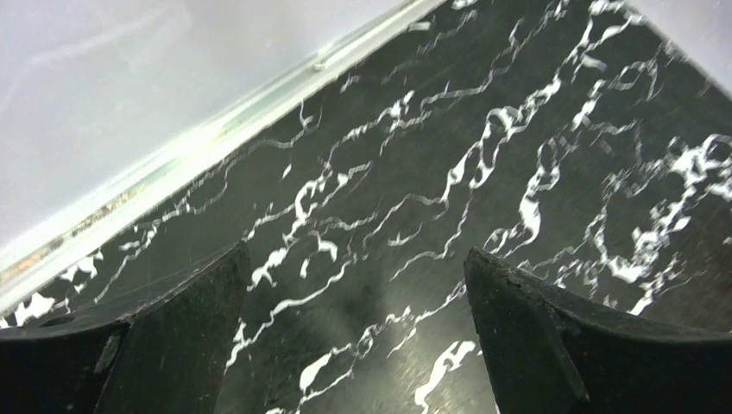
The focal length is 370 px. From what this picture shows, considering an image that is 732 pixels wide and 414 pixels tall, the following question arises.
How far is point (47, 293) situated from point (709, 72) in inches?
21.52

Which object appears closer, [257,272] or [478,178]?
[257,272]

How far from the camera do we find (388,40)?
0.303 m

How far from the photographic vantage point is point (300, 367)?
0.753 ft

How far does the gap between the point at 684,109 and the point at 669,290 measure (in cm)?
16.2

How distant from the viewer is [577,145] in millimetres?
297

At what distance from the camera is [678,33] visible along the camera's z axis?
341mm

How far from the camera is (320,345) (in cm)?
23.4

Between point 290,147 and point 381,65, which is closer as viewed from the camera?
point 290,147

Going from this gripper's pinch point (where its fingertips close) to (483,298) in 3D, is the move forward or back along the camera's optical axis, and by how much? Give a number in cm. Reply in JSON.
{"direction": "back", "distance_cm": 2.4}

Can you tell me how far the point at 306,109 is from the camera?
27.7 centimetres

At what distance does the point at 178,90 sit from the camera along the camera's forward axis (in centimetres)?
23.5

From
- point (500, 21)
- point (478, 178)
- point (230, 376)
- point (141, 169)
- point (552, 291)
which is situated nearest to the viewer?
point (552, 291)

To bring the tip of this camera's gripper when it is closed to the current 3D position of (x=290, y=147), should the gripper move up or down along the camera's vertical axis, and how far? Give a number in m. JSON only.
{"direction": "up", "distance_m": 0.064}

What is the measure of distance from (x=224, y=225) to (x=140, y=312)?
170 millimetres

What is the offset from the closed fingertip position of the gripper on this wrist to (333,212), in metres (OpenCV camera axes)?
(-0.016, -0.017, 0.109)

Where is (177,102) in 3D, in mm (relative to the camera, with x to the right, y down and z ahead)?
(-118, -70, 241)

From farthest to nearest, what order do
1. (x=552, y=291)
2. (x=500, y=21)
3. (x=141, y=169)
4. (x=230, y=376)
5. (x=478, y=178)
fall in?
(x=500, y=21) → (x=478, y=178) → (x=141, y=169) → (x=230, y=376) → (x=552, y=291)

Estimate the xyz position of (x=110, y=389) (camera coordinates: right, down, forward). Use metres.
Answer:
(-0.047, 0.034, 0.070)

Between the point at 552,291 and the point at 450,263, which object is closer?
the point at 552,291

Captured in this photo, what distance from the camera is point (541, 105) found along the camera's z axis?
0.303 meters

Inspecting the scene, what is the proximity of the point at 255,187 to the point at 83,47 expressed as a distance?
119 millimetres

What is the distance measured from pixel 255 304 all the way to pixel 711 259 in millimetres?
341

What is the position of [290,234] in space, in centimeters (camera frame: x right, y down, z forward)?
(-4.6, 1.6, 25.1)

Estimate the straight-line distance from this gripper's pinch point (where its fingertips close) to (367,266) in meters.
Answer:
0.104

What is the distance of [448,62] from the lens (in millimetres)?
304

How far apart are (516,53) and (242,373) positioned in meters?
0.322
